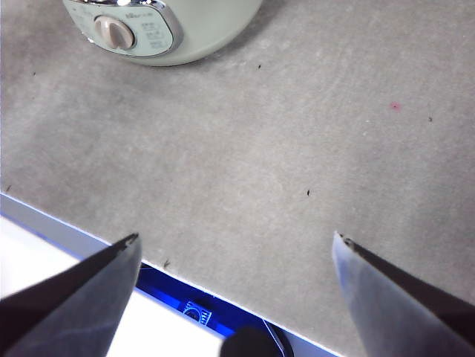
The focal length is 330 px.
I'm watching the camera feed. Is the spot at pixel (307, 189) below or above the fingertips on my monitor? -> above
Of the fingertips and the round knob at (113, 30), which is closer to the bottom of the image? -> the fingertips
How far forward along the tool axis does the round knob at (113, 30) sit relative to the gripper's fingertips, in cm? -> 23.8 centimetres
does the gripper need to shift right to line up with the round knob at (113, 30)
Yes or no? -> no
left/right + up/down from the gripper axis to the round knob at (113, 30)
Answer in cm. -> left 12.5 centimetres and up 8.7 centimetres
